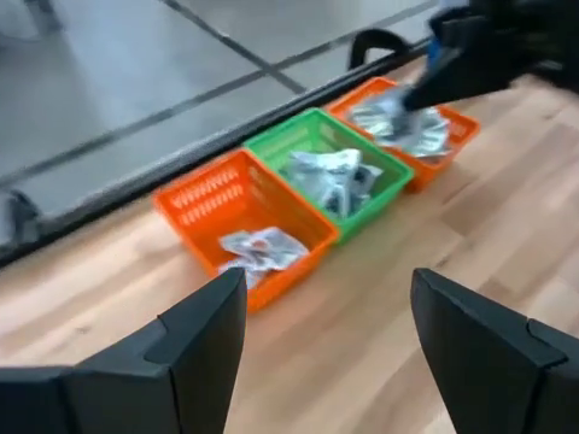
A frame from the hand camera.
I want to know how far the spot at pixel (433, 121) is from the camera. About 45.9 centimetres from the camera.
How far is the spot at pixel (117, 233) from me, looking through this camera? Approximately 42.5 centimetres.
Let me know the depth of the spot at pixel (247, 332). About 35.1 centimetres.
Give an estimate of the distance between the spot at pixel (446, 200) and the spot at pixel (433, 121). About 9.6 centimetres apart.
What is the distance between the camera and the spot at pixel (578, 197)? Roughly 45.4 centimetres from the viewpoint.
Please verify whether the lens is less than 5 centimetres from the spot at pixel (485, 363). No
